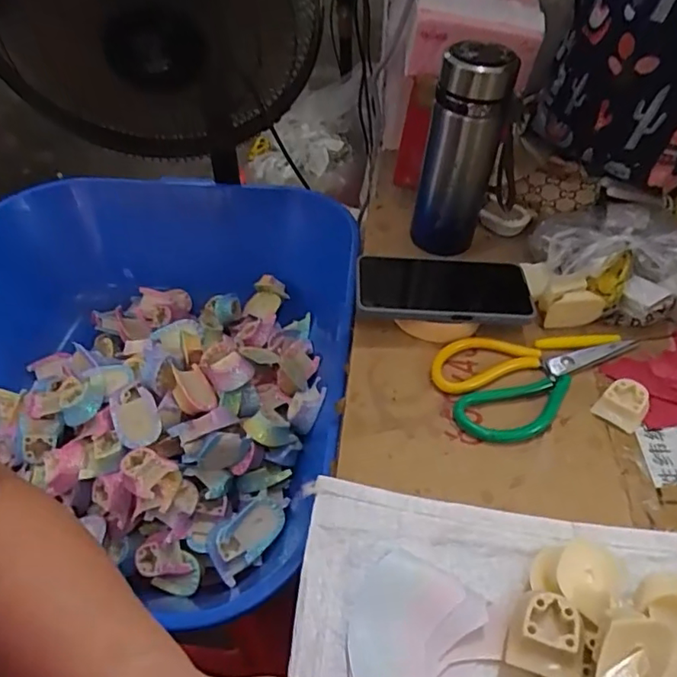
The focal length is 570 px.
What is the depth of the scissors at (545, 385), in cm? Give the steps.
Edge pixels: (447, 345), (634, 347)
Physical size across the line of sight: about 16.7 cm
Size in pixels = sqrt((634 - 447)^2 + (347 - 345)^2) = 187 px
Distance = focal length * physical size / size in pixels = 570 * 16.7 / 187 = 50.9 cm
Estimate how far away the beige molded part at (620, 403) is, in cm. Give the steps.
Edge pixels: (604, 391), (646, 416)
Physical size across the line of sight: about 4.1 cm
Size in pixels = sqrt((646 - 604)^2 + (416 - 391)^2) = 49 px
Distance = focal length * physical size / size in pixels = 570 * 4.1 / 49 = 47.7 cm
